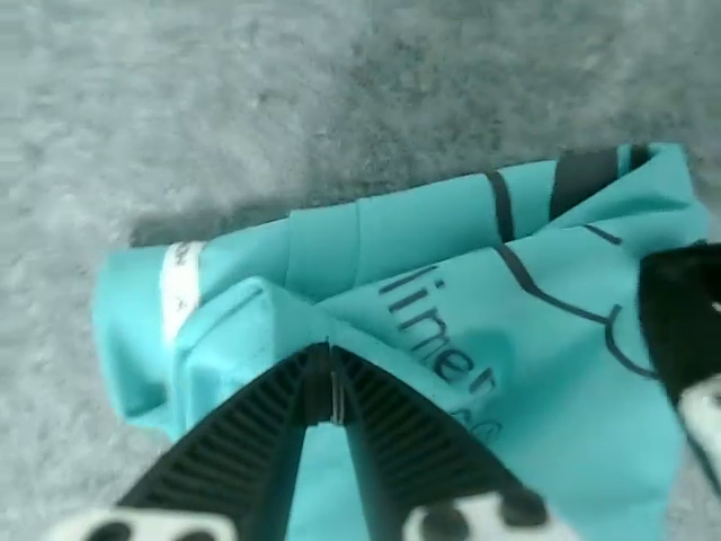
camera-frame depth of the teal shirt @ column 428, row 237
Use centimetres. 14.3 centimetres
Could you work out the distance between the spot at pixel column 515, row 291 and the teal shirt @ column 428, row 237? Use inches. 1.1 inches
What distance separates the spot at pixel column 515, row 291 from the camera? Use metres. 0.140 metres
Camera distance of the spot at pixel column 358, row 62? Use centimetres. 14.7 centimetres
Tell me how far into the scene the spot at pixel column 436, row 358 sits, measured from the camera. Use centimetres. 14.3 centimetres
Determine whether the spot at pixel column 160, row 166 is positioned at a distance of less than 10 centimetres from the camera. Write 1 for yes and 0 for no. 0
